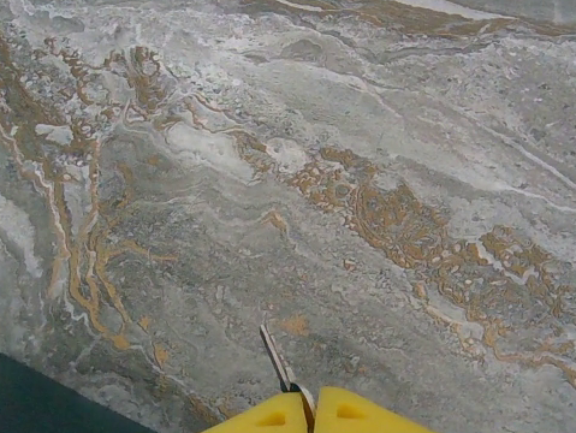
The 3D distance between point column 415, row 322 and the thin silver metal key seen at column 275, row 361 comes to 0.051 meters.
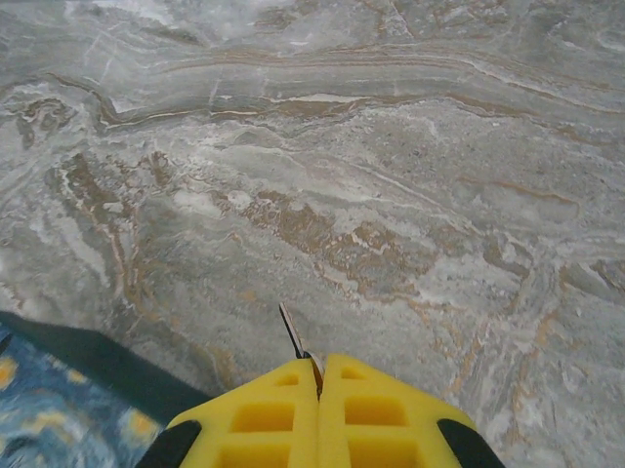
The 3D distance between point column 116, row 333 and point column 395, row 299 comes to 0.171 meters.
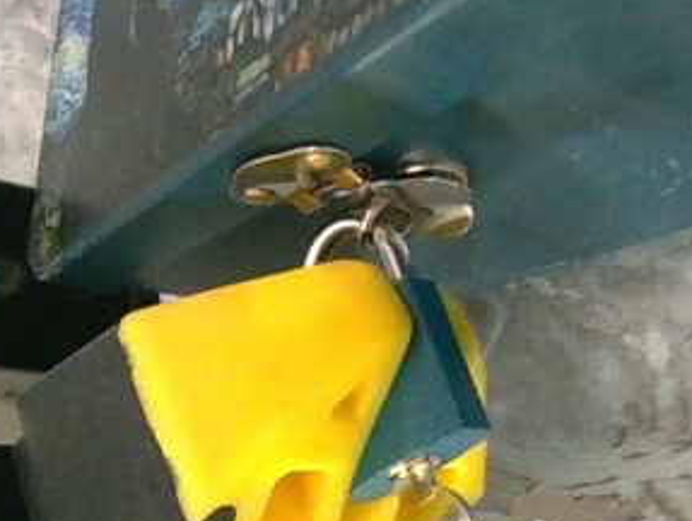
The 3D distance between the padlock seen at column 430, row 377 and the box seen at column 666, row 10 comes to 0.056 meters.
